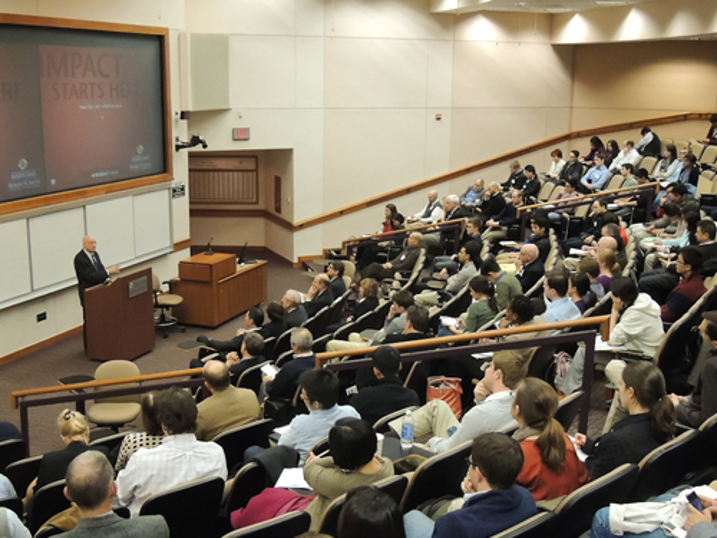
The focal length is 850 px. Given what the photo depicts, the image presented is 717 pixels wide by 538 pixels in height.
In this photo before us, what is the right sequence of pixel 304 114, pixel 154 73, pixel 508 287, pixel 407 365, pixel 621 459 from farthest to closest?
pixel 304 114, pixel 154 73, pixel 508 287, pixel 407 365, pixel 621 459

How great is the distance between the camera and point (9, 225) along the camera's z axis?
352 inches

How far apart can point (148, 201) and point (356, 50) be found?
15.8ft

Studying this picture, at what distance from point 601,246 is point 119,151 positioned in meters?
6.15

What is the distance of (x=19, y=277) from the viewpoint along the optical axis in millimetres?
9141

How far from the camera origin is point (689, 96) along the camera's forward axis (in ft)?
52.2

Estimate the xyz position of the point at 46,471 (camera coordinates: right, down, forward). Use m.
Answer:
(-1.57, 1.02, 4.28)

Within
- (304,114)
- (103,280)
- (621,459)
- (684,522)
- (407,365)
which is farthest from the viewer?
(304,114)

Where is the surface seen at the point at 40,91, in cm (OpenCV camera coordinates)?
(-347, -194, 927)

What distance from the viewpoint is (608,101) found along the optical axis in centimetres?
1615

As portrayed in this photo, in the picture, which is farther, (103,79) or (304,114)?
(304,114)

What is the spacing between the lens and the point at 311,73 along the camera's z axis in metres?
13.8

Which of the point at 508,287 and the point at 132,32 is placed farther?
the point at 132,32

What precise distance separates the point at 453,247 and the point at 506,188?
3.01 m

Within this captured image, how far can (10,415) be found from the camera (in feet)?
25.7

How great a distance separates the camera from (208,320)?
1046 cm

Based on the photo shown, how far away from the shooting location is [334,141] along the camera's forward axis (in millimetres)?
14295

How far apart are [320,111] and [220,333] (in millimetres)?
5142

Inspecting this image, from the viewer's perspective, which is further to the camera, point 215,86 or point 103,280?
point 215,86

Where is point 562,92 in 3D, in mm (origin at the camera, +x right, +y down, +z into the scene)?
(3856, -3328, 16048)

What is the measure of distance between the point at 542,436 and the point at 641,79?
1417 cm

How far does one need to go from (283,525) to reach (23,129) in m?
7.24

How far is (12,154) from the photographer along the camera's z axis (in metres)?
8.98
